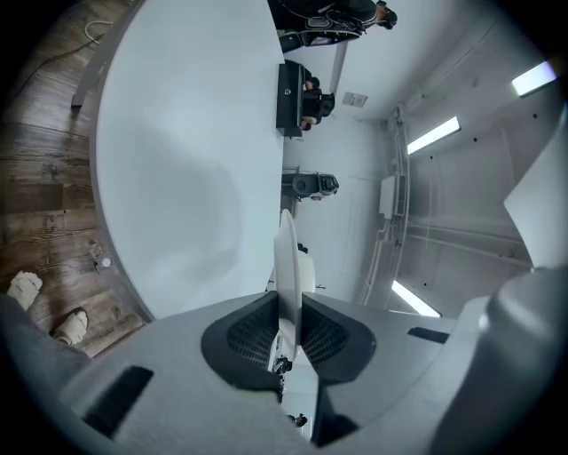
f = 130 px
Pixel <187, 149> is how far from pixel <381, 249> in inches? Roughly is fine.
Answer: Roughly 137 inches.
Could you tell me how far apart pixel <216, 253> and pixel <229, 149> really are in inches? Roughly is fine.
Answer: Best guess: 6 inches.
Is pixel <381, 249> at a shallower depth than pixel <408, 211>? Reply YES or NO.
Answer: NO
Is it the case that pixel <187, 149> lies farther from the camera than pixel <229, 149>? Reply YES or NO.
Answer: NO
